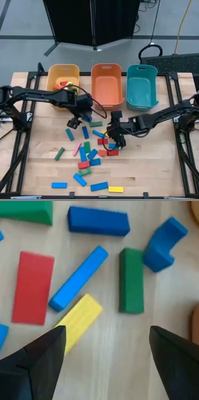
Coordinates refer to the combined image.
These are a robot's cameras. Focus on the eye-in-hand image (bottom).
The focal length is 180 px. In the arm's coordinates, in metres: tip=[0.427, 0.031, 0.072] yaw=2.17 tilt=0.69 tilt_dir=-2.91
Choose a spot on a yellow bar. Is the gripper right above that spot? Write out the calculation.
Yellow bar: pixel (80, 321)
Where the gripper would land: (82, 338)
Error right in the image ≈ -0.003 m
Error up in the image ≈ 0.015 m
Image right, in the arm's axes = (cos(yaw), sin(yaw)) = (cos(2.17), sin(2.17)) = (-0.564, 0.826)
Image up, in the arm's axes = (-sin(yaw), cos(yaw)) = (-0.826, -0.564)
Move = error right * image right + error up * image up = -0.003 * (-0.564, 0.826) + 0.015 * (-0.826, -0.564) = (-0.011, -0.011) m
New position = tip + move = (0.427, 0.031) + (-0.011, -0.011) = (0.416, 0.020) m
Length of the move = sqrt((-0.011)^2 + (-0.011)^2) = 0.016 m
Lined up (within 0.02 m)? 0.016 < 0.02, so yes
